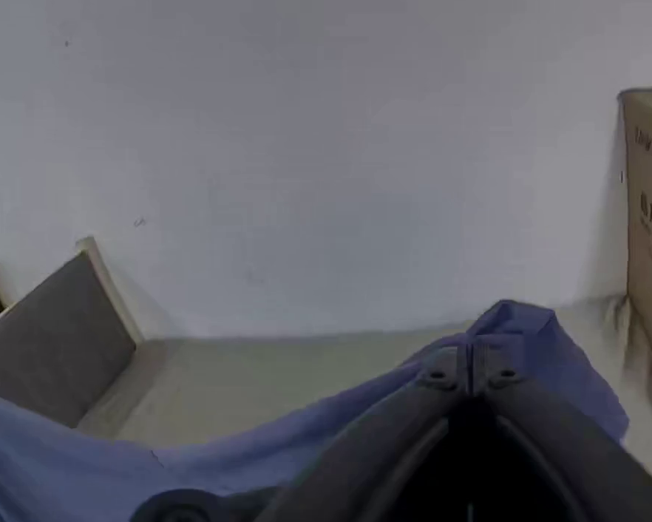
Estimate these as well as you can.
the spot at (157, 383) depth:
47 in
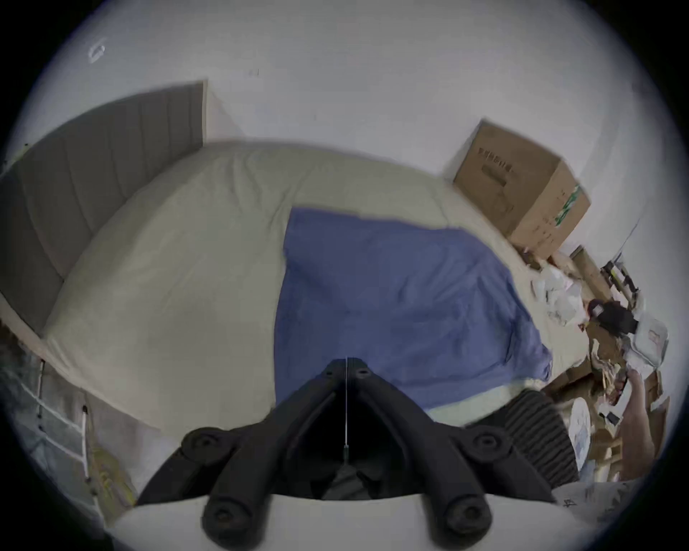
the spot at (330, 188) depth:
23 in
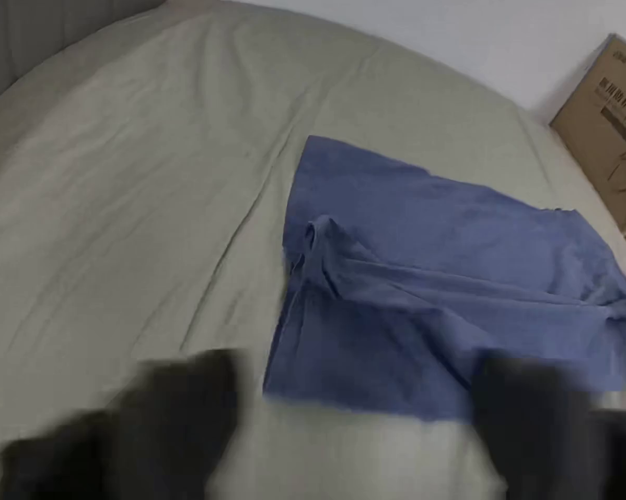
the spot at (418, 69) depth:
26 in
